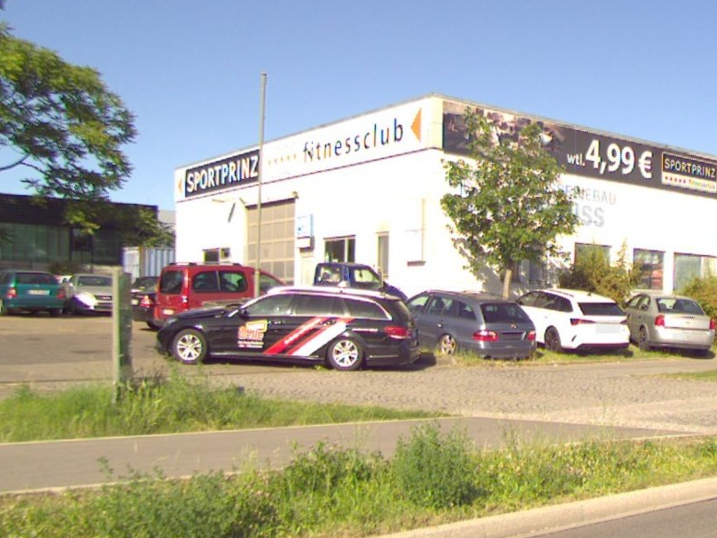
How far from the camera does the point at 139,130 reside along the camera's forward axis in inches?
1760

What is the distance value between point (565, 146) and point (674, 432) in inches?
653

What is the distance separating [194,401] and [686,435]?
5.79 m

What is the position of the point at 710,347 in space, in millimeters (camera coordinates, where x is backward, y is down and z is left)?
(-21960, 1958, -9233)

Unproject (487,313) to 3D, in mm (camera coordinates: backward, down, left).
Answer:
(-17987, 880, -2670)

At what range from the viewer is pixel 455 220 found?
23.5 meters

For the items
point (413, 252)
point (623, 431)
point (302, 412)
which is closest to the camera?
point (623, 431)

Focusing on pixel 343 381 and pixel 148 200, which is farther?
pixel 148 200

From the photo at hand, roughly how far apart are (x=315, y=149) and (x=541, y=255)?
7935 mm

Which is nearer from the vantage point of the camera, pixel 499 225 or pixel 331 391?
pixel 331 391

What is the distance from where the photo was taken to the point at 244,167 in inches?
1288

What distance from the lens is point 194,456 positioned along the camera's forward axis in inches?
319

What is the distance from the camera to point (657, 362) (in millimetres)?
18369

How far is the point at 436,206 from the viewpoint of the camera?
76.3 ft

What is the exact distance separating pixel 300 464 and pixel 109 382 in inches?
165

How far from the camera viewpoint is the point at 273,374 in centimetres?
1452

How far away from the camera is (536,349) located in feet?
60.6

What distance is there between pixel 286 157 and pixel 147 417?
68.7 feet

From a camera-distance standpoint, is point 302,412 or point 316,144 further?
point 316,144

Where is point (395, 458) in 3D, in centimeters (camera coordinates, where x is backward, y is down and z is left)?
(-668, 139, -29)

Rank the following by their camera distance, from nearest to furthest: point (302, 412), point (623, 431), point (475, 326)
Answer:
1. point (623, 431)
2. point (302, 412)
3. point (475, 326)

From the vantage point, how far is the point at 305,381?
13.6 metres

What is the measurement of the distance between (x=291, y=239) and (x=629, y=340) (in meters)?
12.5
